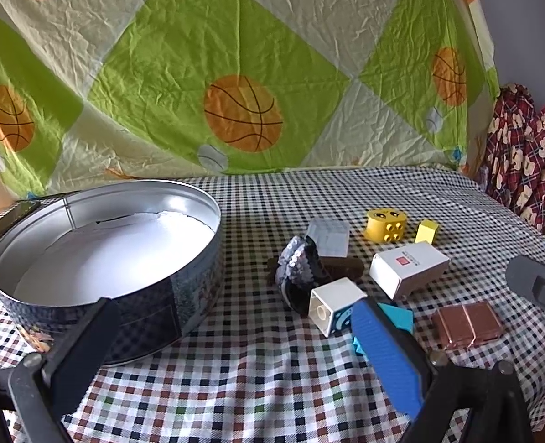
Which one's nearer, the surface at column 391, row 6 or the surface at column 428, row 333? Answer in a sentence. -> Looking at the surface at column 391, row 6 and the surface at column 428, row 333, what sits nearer the lens is the surface at column 428, row 333.
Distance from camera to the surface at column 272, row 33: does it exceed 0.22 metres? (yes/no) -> yes
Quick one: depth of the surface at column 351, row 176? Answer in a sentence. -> The surface at column 351, row 176 sits 0.596 metres from the camera.
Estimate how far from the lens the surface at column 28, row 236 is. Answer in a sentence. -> The surface at column 28, row 236 has a depth from the camera of 0.263 metres.
